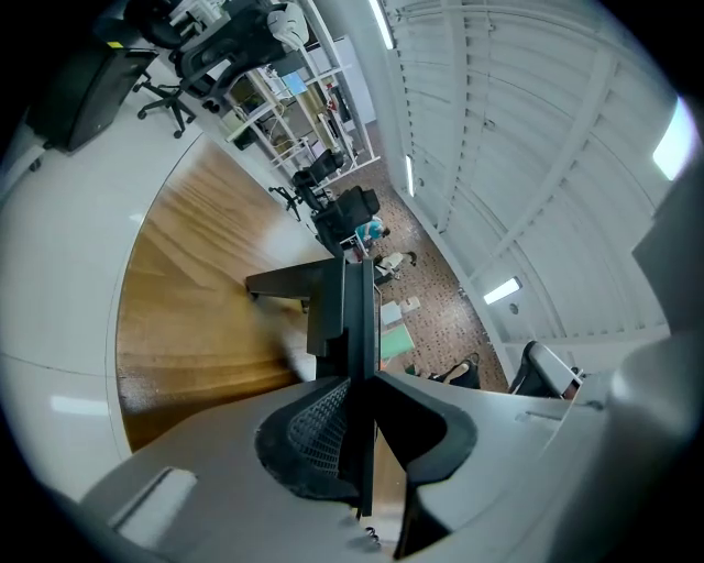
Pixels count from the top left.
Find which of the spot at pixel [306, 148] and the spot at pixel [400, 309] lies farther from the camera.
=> The spot at pixel [400, 309]
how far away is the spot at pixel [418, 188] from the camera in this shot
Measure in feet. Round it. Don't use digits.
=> Twelve feet
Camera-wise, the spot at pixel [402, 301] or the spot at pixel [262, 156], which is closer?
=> The spot at pixel [262, 156]
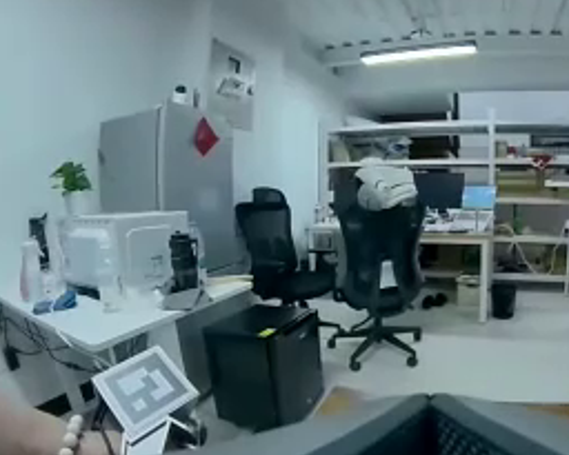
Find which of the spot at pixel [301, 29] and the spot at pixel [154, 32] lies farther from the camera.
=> The spot at pixel [301, 29]
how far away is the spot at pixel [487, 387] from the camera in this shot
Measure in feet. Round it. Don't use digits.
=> Four feet
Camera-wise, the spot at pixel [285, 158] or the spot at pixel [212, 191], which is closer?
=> The spot at pixel [212, 191]
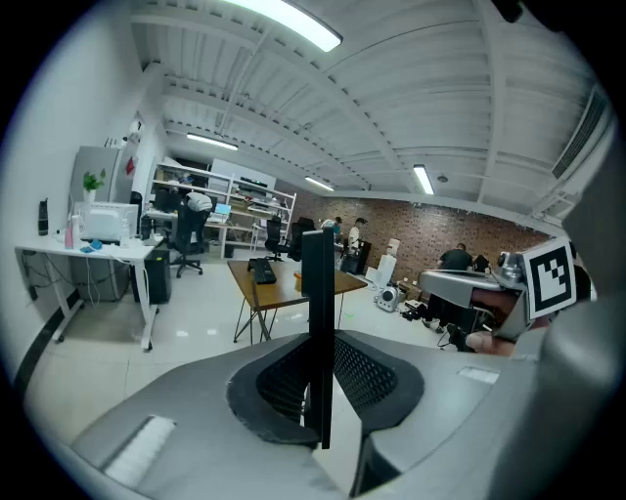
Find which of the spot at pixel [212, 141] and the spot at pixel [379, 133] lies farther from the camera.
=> The spot at pixel [212, 141]
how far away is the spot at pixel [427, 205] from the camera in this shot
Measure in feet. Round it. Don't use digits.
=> Ten feet
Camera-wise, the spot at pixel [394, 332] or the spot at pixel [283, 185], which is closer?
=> The spot at pixel [394, 332]
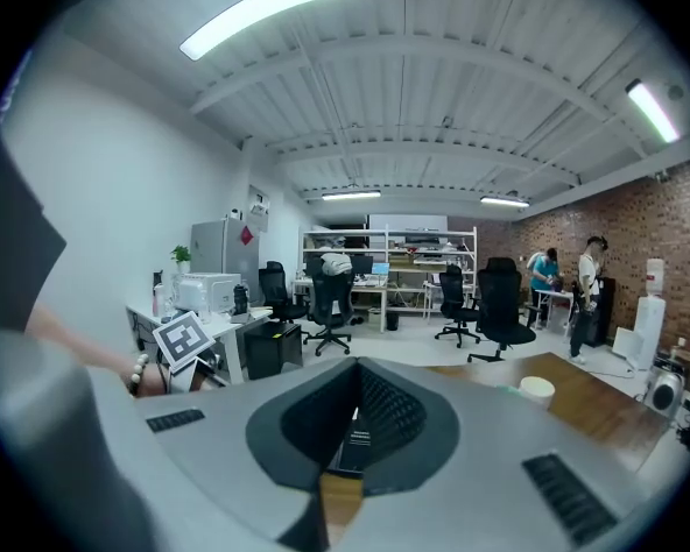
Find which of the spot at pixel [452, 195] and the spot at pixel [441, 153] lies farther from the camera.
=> The spot at pixel [452, 195]
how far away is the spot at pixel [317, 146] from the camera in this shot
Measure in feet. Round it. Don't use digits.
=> Seven feet
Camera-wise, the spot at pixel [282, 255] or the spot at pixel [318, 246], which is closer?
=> The spot at pixel [282, 255]
